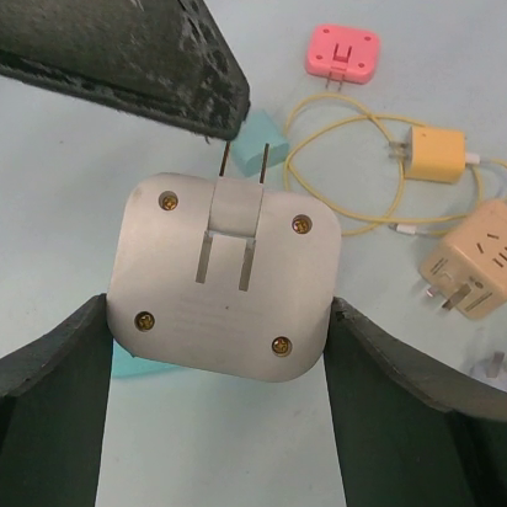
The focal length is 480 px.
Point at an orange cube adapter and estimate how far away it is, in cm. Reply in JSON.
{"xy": [490, 256], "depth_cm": 31.5}
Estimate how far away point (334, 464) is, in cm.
31.8
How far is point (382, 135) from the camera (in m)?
0.427
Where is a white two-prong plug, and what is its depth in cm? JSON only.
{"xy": [222, 277], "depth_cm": 13.7}
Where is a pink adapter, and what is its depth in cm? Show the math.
Pixel: (342, 51)
Edges: (307, 48), (376, 59)
Apparent size = sqrt((376 - 307)^2 + (59 - 48)^2) = 70 px
Real size ≈ 6.5 cm
Depth = focal length * real size / apparent size = 480 * 6.5 / 70 = 44.6 cm
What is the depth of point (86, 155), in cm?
42.9
